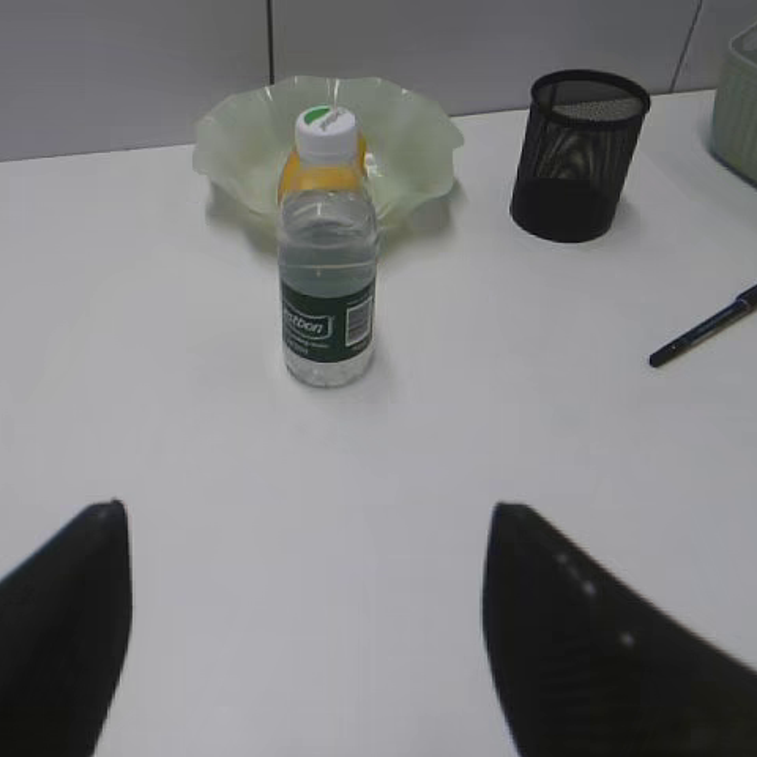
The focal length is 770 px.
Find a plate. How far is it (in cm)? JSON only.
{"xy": [242, 142], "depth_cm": 65.8}
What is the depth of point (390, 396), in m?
0.490
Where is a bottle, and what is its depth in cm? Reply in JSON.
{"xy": [330, 268], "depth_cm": 42.9}
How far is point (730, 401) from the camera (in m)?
0.479
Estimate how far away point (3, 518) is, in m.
0.433
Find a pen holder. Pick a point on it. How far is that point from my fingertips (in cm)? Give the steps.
Where the fingertips would meet: at (301, 557), depth ≈ 12.0 cm
Pen holder: at (579, 155), depth ≈ 55.6 cm
Forward = object depth - fingertip depth = 55.6 - 12.0 = 43.6 cm
Right of the fingertips ≈ 20.6 cm
Down from the fingertips ≈ -17.2 cm
Straight-line distance = sqrt(forward^2 + right^2 + down^2) = sqrt(43.6^2 + 20.6^2 + (-17.2)^2) = 51.2 cm
